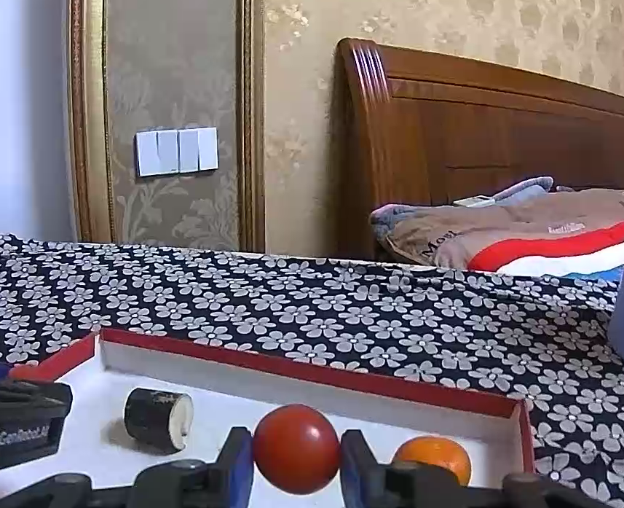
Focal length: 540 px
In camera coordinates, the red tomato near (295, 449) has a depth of 12.7 cm.
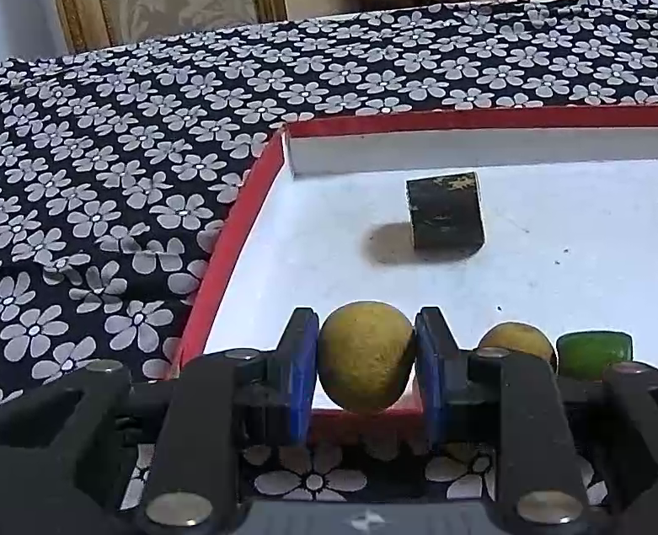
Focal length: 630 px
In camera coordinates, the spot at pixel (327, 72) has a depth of 50.5 cm.
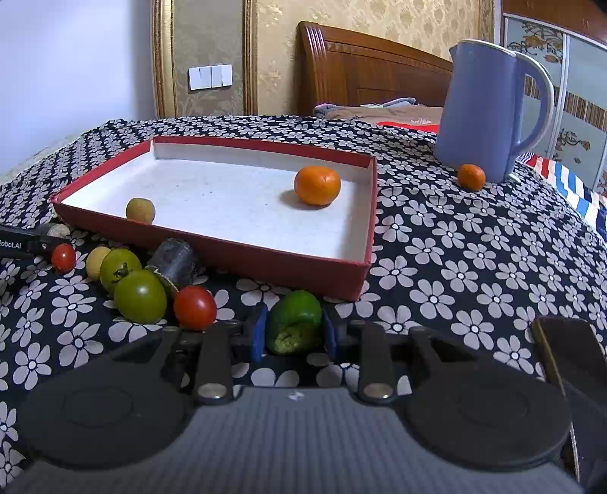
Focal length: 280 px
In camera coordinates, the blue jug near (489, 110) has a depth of 33.3 cm.
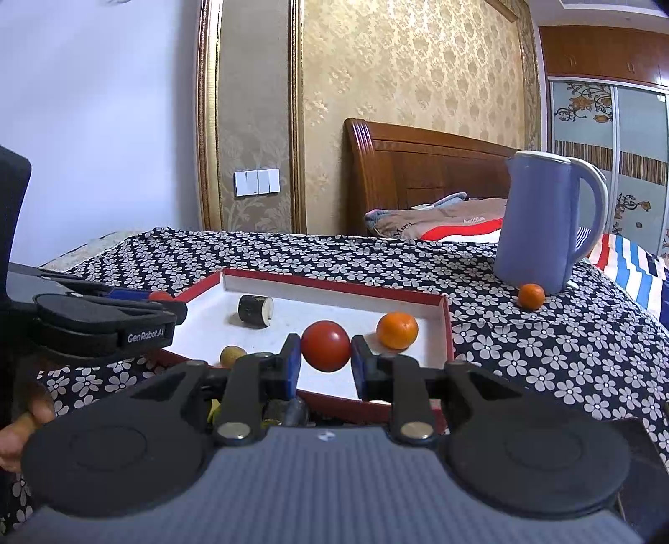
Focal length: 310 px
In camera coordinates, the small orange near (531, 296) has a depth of 38.3 cm.
